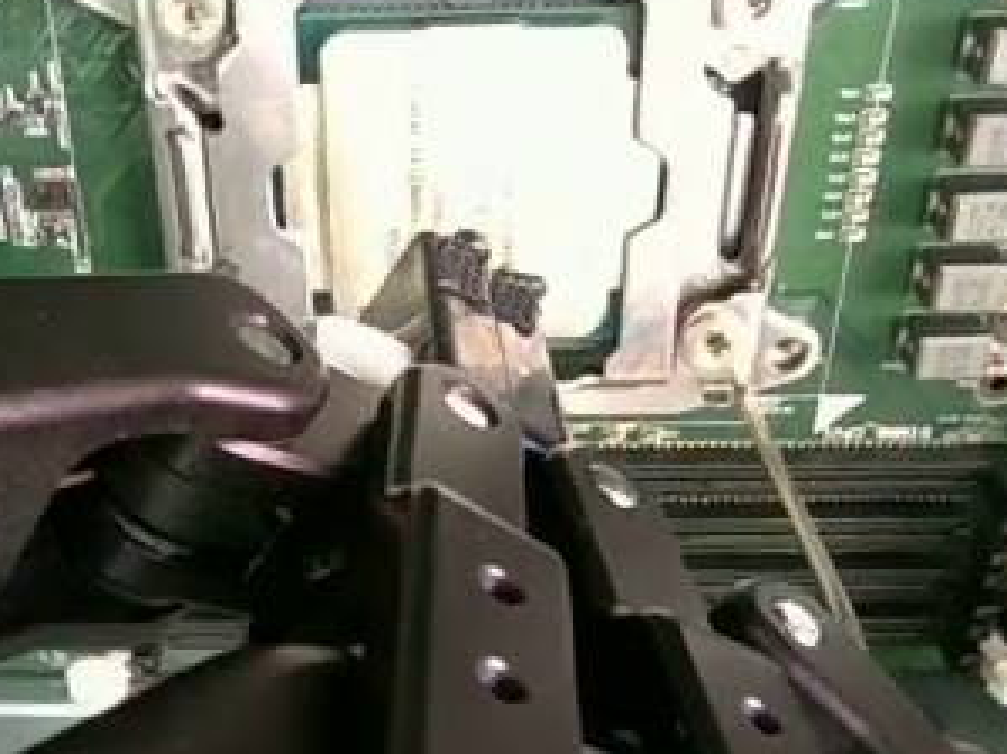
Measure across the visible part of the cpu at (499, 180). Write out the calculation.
Actual span ≈ 4.4 cm
Edges: (318, 180), (655, 180)
Span in the image = 655 − 318 = 337 px
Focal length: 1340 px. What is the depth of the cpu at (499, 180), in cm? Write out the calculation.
Distance from the camera = focal length × actual span ÷ span in the image = 1340 × 4.4 ÷ 337 = 17.5 cm
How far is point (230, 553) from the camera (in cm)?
12.1
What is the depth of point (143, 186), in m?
0.19
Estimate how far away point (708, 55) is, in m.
0.17
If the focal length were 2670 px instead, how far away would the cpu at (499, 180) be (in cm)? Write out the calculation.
Distance from the camera = focal length × actual span ÷ span in the image = 2670 × 4.4 ÷ 337 = 34.9 cm
